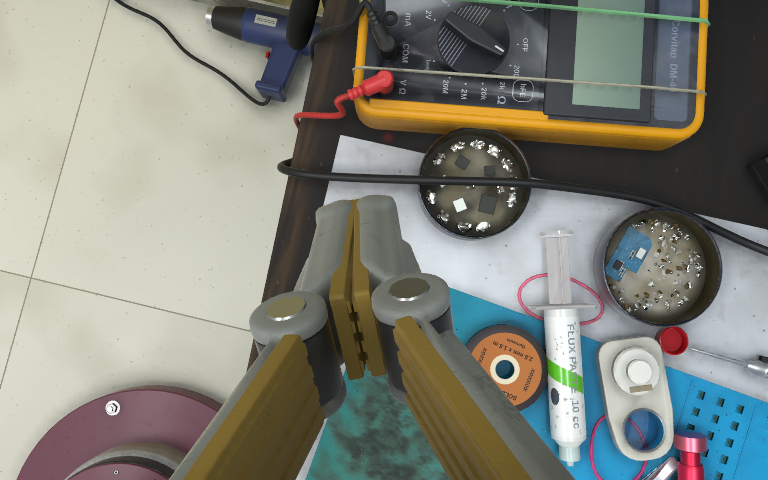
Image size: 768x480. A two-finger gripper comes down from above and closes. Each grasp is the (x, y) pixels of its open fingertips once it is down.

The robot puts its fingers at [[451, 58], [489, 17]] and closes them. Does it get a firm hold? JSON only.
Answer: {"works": true}

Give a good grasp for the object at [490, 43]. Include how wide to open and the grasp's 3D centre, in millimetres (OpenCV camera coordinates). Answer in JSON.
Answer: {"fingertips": [[457, 64], [490, 15]], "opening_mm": 32, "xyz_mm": [48, -105, 306]}

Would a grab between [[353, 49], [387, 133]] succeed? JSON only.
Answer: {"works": true}

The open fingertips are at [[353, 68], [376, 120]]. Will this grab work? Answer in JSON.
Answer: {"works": true}

